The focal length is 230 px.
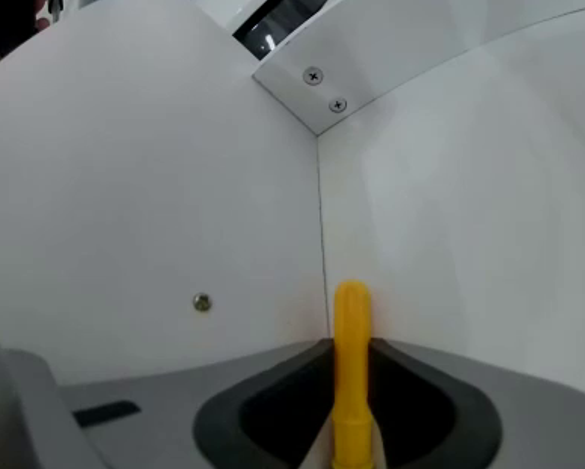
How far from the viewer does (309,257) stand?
0.15 metres

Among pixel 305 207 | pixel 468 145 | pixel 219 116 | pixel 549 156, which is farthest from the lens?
pixel 305 207

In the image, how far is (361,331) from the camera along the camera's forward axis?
0.11 m

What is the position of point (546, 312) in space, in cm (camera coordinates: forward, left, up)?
(5.3, -10.0, -3.4)

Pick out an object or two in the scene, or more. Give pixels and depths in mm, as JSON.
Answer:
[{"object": "yellow screwdriver", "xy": [352, 355], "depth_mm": 103}]

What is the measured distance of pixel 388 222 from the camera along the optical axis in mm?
126

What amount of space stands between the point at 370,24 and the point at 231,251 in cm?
16.7

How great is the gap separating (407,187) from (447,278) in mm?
59

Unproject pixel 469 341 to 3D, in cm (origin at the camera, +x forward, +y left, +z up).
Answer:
(7.6, -7.6, -5.0)

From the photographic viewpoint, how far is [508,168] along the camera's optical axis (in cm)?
7.8

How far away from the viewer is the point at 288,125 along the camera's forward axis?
17.9 centimetres

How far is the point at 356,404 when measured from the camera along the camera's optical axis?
98 mm

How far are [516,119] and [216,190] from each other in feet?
0.54

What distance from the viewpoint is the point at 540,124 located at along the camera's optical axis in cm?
6.6

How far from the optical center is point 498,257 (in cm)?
7.6

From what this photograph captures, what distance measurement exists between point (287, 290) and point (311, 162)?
0.11 m

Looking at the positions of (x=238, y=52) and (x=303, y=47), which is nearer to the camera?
(x=303, y=47)
